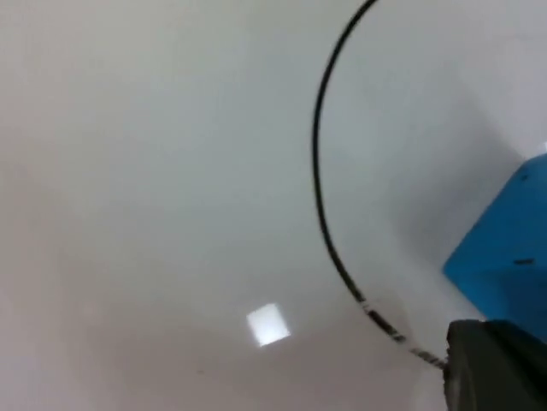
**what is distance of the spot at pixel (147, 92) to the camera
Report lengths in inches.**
That's 5.5in.

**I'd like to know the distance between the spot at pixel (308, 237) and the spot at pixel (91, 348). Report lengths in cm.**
It's about 6.3cm.

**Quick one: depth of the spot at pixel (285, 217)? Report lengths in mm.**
I'd say 146mm.

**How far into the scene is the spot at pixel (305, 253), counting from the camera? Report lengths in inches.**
5.8in, roughly.

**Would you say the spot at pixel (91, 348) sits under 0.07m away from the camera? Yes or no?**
no

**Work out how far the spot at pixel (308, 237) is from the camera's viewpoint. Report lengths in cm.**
The camera is 14.7cm from the spot at pixel (308, 237).

